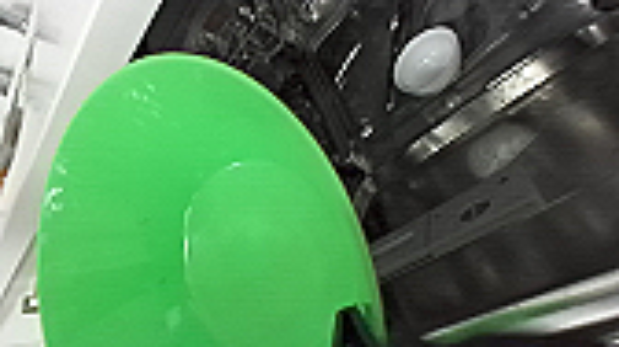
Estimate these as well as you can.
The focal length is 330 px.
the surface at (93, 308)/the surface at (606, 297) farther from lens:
The surface at (93, 308)
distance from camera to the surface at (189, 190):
19.0 centimeters
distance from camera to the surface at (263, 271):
16.9 centimeters
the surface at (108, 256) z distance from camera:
18.3 centimeters
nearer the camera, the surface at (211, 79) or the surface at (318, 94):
The surface at (211, 79)
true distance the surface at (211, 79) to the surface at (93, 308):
14.0 centimeters
